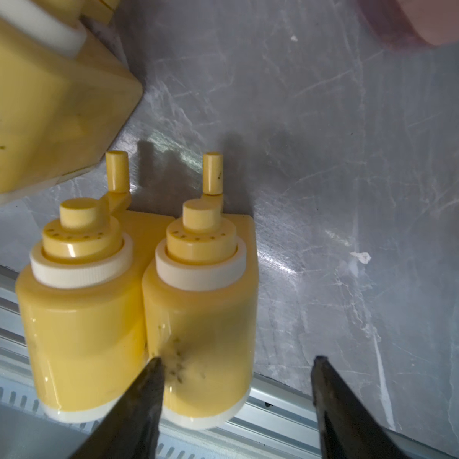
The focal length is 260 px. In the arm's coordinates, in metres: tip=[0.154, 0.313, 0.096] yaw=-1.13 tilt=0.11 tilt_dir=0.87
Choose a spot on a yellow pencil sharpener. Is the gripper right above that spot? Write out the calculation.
Yellow pencil sharpener: at (202, 310)
Going straight down, the gripper lands at: (241, 364)
Gap right in the picture ≈ -0.014 m
Gap up in the picture ≈ 0.025 m
Picture right, in the arm's axes = (cos(yaw), sin(yaw)) = (cos(-1.13), sin(-1.13)) = (0.427, -0.904)
Picture up, in the arm's axes = (-sin(yaw), cos(yaw)) = (0.904, 0.427)
Move = gap right * picture right + gap up * picture up = -0.014 * (0.427, -0.904) + 0.025 * (0.904, 0.427) = (0.017, 0.023) m
Target = tip + move = (0.154, 0.313) + (0.017, 0.023) = (0.171, 0.336) m
Length of the move = sqrt(0.017^2 + 0.023^2) = 0.029 m
Lined up (within 0.02 m)? 0.029 >= 0.02, so no
